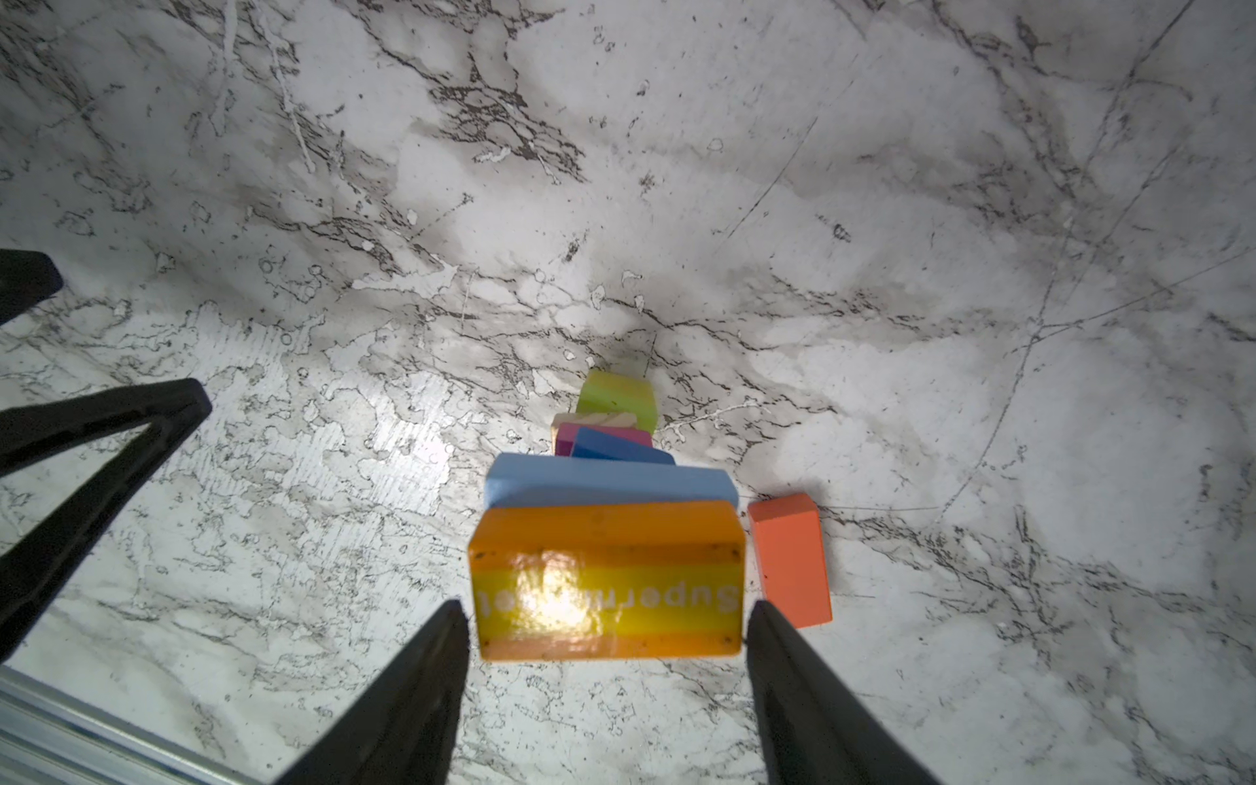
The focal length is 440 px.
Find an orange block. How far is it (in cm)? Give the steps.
Position in the image: (791, 570)
Edges: (780, 497), (804, 626)
Size in pixels = √((804 - 780)² + (626 - 497)²) = 131 px
Physical size ≈ 6.3 cm
Depth = focal length · physical size / size in pixels = 440 · 6.3 / 131 = 21.2 cm
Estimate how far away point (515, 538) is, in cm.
9.1
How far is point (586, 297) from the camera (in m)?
0.196
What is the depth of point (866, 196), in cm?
18.4
